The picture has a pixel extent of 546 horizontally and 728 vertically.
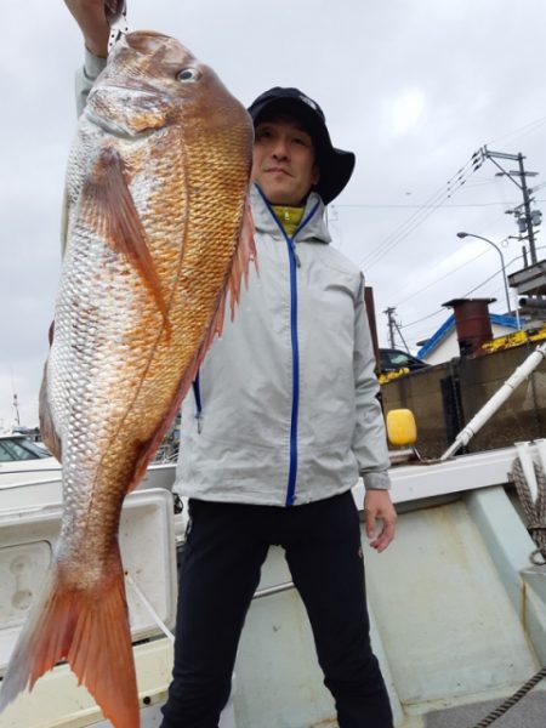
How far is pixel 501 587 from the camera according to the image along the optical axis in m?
3.41

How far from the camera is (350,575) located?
196 centimetres

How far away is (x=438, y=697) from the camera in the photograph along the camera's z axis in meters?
3.09

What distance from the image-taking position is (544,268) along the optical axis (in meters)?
12.4

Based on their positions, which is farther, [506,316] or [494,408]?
[506,316]

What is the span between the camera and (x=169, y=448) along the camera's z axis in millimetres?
8281

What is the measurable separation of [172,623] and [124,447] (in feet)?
4.33

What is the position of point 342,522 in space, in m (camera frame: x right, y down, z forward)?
(0.23, 0.52, 1.98)

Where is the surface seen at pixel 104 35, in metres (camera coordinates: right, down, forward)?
(-0.46, -0.90, 1.64)

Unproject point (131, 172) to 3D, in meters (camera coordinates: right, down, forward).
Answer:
(-0.34, -0.45, 1.42)

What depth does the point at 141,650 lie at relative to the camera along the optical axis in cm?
216

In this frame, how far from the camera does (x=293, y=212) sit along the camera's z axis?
221 centimetres

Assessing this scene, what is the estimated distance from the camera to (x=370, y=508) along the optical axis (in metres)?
2.21

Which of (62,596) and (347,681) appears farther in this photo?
(347,681)

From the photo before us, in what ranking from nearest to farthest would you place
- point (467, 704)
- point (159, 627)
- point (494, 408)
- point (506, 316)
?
point (159, 627)
point (467, 704)
point (494, 408)
point (506, 316)

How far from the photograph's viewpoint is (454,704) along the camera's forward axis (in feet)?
9.93

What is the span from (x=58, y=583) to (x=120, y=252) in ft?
2.46

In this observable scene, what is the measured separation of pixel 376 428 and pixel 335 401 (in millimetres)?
315

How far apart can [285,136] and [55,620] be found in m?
1.76

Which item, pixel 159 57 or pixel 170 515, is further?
pixel 170 515

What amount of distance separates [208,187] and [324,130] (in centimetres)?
99

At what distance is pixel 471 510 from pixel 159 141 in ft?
10.2

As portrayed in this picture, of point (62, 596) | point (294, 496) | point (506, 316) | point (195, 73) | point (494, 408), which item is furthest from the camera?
point (506, 316)
